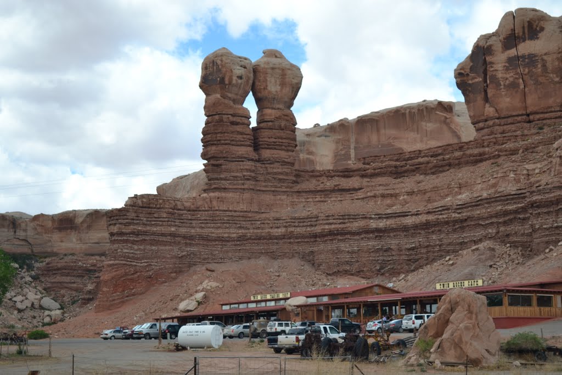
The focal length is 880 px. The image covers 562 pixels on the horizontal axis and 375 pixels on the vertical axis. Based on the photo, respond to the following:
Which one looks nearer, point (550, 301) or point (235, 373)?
point (235, 373)

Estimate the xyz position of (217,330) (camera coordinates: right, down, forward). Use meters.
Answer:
(-3.31, 7.45, 46.12)

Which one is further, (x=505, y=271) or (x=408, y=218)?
(x=408, y=218)

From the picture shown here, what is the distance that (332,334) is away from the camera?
4400cm

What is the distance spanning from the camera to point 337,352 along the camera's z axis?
3738cm

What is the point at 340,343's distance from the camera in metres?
38.2

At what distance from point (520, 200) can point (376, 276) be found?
1566cm

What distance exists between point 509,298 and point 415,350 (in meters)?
17.6

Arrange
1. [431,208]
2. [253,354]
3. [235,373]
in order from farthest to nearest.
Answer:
[431,208] > [253,354] > [235,373]

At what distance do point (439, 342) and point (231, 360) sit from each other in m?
9.01

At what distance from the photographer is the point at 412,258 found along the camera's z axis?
7744cm

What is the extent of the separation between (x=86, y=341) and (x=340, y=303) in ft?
61.0

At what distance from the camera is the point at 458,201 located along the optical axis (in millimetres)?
76250

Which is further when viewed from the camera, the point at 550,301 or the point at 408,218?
the point at 408,218

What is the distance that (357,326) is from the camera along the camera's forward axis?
51.9 m

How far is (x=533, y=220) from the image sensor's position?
6712 centimetres

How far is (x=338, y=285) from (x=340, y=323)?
86.9 feet

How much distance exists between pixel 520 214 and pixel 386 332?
31353 mm

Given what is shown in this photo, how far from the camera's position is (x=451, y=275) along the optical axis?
66.5 m

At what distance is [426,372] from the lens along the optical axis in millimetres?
32625

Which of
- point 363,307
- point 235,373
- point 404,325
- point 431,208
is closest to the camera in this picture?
point 235,373

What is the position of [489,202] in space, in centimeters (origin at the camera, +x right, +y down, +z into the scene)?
(1707, 126, 7244)

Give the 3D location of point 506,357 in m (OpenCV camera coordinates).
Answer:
(9.02, 6.79, 35.38)
